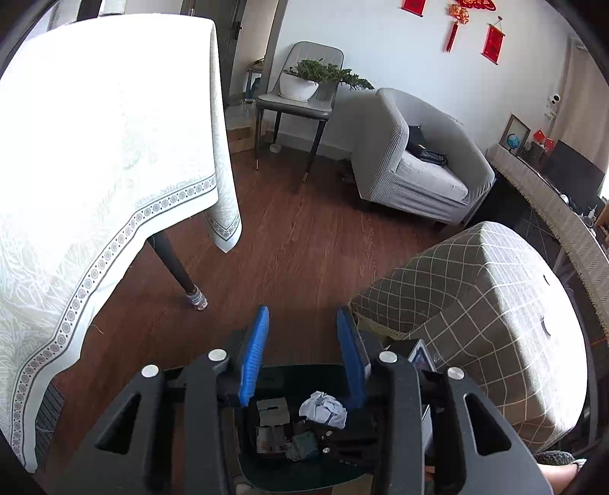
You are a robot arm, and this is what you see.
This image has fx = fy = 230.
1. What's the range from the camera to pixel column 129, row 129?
16 centimetres
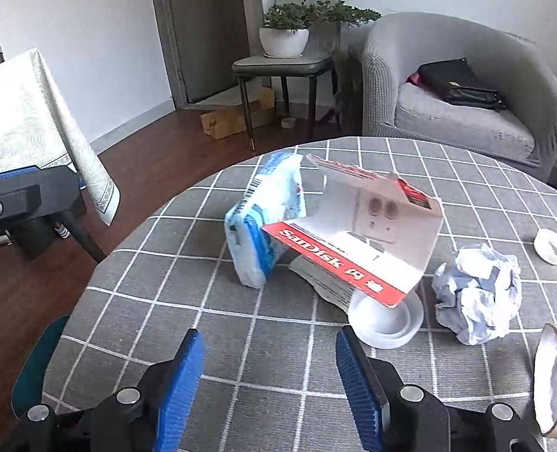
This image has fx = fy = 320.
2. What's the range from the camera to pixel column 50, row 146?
49 centimetres
